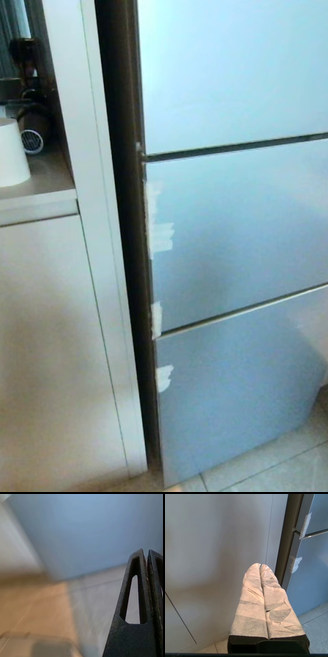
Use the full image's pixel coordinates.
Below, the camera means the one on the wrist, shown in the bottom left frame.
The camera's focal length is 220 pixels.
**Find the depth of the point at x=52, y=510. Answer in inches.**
Estimated at 30.5 inches.

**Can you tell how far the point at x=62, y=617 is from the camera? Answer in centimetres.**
It's roughly 115.5 centimetres from the lens.

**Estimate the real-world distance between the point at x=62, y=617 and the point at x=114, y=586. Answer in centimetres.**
I get 30.7 centimetres.

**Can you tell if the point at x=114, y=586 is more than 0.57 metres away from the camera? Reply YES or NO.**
YES

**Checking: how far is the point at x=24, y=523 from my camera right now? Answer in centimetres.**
I'd say 80.5 centimetres.

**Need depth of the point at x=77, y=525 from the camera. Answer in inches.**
About 33.9 inches from the camera.

